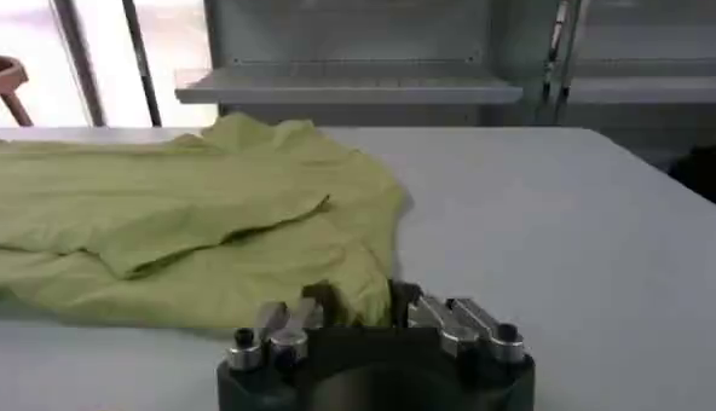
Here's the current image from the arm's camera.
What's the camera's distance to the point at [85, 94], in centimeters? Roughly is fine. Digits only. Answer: 169
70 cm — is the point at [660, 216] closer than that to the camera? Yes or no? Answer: yes
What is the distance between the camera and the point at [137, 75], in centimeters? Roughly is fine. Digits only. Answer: 165
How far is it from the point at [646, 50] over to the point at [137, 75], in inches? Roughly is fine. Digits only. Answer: 75
